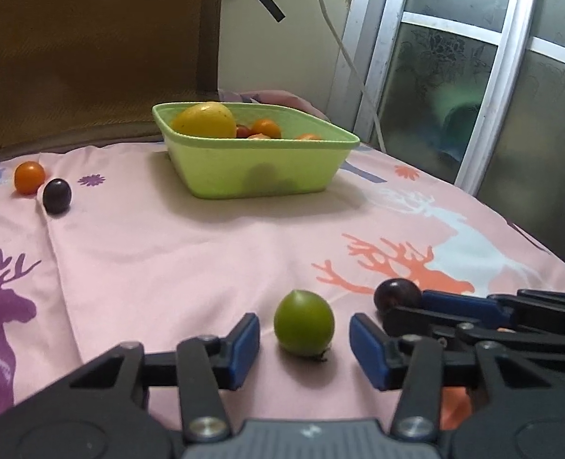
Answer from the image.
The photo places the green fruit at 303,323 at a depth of 141 millimetres.
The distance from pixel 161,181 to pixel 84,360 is 201 millimetres.
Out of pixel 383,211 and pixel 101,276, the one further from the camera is pixel 383,211.
